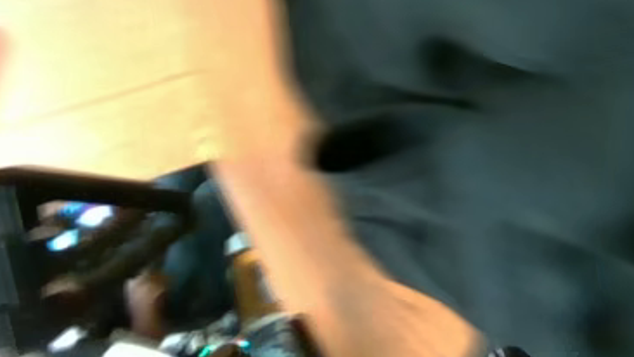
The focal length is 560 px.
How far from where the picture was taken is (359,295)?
36.4 cm

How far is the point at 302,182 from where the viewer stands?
425 mm

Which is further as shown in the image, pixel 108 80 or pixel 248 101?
pixel 108 80

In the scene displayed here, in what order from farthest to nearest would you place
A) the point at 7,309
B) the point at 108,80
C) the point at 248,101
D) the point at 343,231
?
the point at 108,80, the point at 248,101, the point at 343,231, the point at 7,309

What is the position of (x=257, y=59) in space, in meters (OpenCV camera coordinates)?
(-0.047, -0.097, 0.462)

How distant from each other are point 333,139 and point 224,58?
1.168ft

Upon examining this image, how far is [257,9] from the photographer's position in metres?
0.43

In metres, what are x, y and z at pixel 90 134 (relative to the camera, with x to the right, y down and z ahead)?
(-0.323, -0.064, 0.839)

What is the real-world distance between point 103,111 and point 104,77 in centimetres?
5.4

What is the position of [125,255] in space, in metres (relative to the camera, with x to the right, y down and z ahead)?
(-0.077, 0.031, 0.236)

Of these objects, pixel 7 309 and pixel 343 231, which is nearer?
pixel 7 309

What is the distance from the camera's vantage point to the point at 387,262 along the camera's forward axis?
0.28m

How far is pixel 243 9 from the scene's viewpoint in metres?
0.47

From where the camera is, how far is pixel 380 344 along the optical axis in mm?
350

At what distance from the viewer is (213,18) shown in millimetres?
580

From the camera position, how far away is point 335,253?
0.39 metres

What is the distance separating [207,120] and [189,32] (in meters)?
0.12

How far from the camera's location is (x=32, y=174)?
21.4 cm

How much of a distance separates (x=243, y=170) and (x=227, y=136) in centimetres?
6.1

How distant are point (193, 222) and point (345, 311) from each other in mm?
180

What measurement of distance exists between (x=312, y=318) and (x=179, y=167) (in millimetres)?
487

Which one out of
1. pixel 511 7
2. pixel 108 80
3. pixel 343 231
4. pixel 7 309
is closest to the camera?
pixel 511 7

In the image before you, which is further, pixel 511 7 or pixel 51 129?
pixel 51 129
